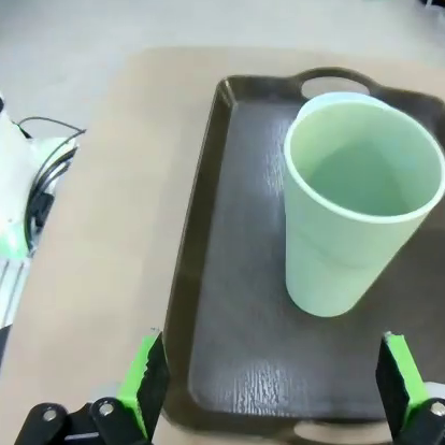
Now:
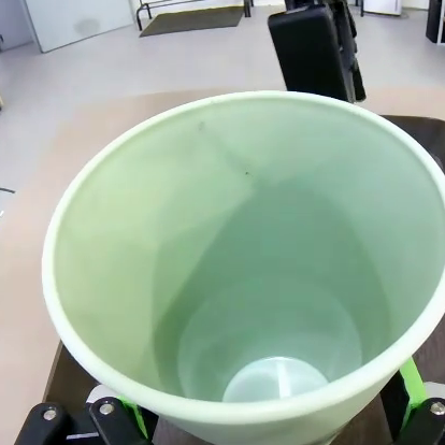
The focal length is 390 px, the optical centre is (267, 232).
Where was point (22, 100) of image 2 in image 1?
[16, 33]
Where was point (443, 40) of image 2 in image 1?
[433, 3]
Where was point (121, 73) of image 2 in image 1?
[115, 9]
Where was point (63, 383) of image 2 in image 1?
[187, 260]
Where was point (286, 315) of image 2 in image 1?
[352, 209]
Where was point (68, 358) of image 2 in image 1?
[189, 243]
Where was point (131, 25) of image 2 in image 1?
out of view
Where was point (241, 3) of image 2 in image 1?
out of view
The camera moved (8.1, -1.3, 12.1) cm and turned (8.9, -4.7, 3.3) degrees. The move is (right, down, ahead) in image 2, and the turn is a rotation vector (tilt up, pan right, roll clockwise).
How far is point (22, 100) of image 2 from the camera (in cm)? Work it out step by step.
Same point in image 1: (16, 33)
Lens distortion: too large to triangulate
Depth by eye: about 247.8 cm
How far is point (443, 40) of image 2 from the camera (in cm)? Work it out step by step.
Same point in image 1: (433, 3)
Lens distortion: too large to triangulate
Depth by eye: about 252.3 cm
